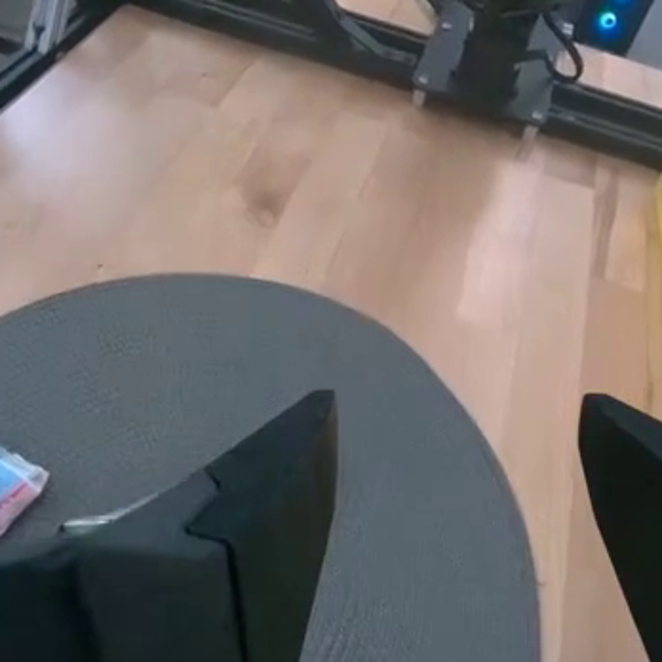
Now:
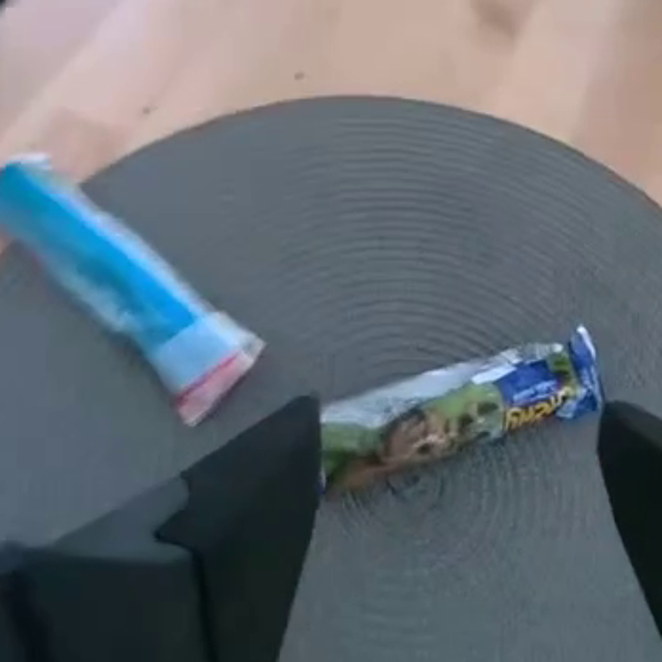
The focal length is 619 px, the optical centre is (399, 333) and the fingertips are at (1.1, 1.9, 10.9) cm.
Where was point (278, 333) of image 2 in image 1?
[64, 465]
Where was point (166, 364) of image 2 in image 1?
out of view
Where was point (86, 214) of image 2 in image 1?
out of view
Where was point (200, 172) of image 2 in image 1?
[8, 348]
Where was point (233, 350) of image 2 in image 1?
[21, 482]
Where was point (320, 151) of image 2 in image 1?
[111, 321]
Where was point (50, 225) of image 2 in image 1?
out of view
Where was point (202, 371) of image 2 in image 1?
out of view
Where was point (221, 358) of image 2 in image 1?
[12, 489]
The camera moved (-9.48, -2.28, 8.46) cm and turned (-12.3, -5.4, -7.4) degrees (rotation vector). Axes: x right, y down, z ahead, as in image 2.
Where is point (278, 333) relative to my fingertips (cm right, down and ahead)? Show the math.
Match in image 1: (64, 465)
Lens distortion: small
Without the rotation = (64, 465) rotated by (12.3, 5.4, 7.4) degrees = (135, 290)
Shift in x = 135 - 278 = -143 px
Pixels from centre = 135 - 399 = -264 px
Depth = (focal length * move right - pixels from centre * move ahead) / shift = (619 * (-9.48) - (-264) * 8.46) / (-143) = (-5868.12 - (-2233.44)) / (-143) = -3634.68 / (-143) = 25.4 cm
Right of the camera = (x - centre x) * depth / focal length = (278 - 399) * 25.4 / 619 = -5.0 cm
Down from the camera = (y - centre y) * depth / focal length = (333 - 333) * 25.4 / 619 = 0.0 cm
From the fingertips = (right, down, depth) - fingertips = (-5.0, 0.0, 25.4) - (1.1, 1.9, 10.9) = (-6.1, -1.9, 14.5) cm
If I closed now, would that point be between the fingertips? no
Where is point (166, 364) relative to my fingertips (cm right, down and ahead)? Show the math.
Match in image 1: out of view, so can't triangulate
Depth by eye: about 22.6 cm
Right of the camera = (x - centre x) * depth / focal length = (166 - 399) * 22.6 / 619 = -8.5 cm
Down from the camera = (y - centre y) * depth / focal length = (364 - 333) * 22.6 / 619 = 1.1 cm
From the fingertips = (right, down, depth) - fingertips = (-8.5, 1.1, 22.6) - (1.1, 1.9, 10.9) = (-9.6, -0.8, 11.7) cm
If I closed now, would that point be between the fingertips? no
